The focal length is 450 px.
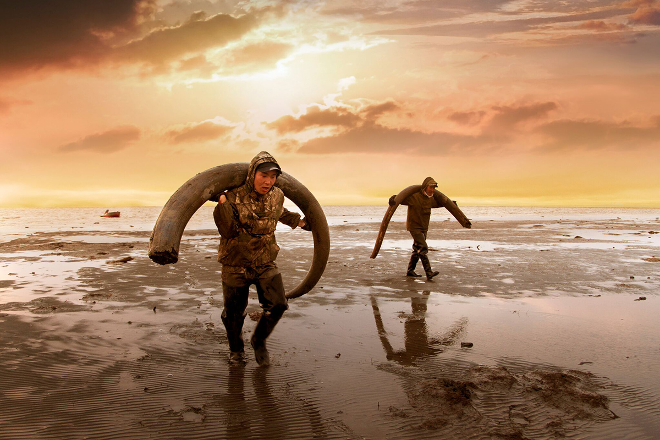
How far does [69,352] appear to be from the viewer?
5129mm

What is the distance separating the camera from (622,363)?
15.8ft

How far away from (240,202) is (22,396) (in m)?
2.57

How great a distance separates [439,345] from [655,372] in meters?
2.15

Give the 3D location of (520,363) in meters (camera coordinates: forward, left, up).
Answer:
(4.80, -2.01, -1.52)

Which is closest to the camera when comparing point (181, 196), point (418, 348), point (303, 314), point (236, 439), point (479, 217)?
point (236, 439)

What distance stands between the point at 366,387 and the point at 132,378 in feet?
7.38

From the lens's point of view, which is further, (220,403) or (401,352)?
(401,352)

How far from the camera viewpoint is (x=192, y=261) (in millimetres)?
12773

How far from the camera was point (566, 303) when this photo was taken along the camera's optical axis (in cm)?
768

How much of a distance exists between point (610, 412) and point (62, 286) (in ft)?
30.2

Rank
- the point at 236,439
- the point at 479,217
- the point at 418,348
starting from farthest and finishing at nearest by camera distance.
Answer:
1. the point at 479,217
2. the point at 418,348
3. the point at 236,439

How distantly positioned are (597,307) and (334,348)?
4768mm

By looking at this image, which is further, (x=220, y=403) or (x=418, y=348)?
(x=418, y=348)

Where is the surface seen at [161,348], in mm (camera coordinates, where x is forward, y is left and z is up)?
(5242, 1938, -1481)

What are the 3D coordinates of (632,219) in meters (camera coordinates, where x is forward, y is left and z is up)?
(44.38, -29.56, 0.03)

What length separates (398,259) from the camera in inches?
528

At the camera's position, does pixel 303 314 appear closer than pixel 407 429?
No

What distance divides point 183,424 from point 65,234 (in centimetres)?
2381

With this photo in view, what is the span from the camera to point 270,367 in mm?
4688

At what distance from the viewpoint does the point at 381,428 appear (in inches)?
135

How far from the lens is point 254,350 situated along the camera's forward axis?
16.0 ft

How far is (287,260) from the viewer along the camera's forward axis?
13367 mm
